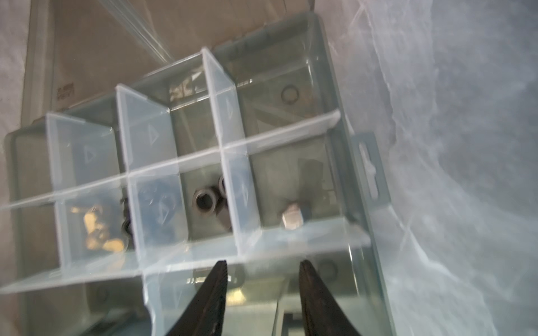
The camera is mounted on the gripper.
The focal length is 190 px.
remaining TCP advance to the silver nut at [292, 219] - 43 mm
lateral correction for the silver nut at [292, 219] - right
